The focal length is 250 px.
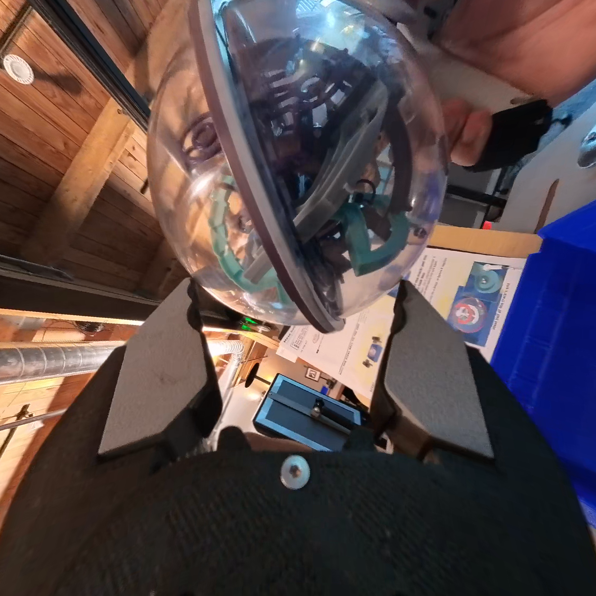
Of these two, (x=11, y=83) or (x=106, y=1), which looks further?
(x=106, y=1)

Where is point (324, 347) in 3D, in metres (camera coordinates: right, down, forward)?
(0.055, 0.104, 0.523)

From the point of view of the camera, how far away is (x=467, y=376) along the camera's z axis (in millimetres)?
74

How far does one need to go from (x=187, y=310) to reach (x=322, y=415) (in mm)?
724

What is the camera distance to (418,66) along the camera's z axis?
94 millimetres

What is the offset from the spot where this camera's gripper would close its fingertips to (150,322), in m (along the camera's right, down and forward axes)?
(-0.056, 0.024, -0.058)

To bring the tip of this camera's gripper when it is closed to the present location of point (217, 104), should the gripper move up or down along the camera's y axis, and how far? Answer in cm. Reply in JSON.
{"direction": "up", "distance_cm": 3.7}

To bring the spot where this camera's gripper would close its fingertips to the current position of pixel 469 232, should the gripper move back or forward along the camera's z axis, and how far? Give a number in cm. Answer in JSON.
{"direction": "forward", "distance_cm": 26.1}

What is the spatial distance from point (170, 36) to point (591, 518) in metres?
3.355

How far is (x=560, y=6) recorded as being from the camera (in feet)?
0.367

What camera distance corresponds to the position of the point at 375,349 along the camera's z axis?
0.441 metres

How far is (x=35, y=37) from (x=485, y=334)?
2850 millimetres

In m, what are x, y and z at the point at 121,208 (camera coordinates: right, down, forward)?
(-1.790, -0.910, 2.531)

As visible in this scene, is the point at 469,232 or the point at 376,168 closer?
the point at 376,168

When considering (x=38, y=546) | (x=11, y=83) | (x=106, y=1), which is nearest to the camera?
(x=38, y=546)

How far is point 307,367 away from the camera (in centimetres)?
474.8

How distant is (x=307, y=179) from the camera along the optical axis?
0.082 metres

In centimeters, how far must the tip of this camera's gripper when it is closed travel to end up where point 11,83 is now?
263.7

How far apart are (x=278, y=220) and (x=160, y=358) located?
57 millimetres

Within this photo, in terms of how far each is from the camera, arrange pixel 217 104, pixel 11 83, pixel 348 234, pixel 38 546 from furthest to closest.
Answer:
1. pixel 11 83
2. pixel 348 234
3. pixel 217 104
4. pixel 38 546

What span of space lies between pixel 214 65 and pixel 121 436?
9.9 centimetres

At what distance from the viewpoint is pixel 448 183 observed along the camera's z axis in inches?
30.78

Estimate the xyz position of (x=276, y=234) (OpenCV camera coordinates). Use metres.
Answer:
(-0.006, -0.018, 0.072)

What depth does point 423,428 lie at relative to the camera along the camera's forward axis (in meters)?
0.061

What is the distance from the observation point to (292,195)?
8.0 cm

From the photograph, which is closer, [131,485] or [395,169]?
[131,485]
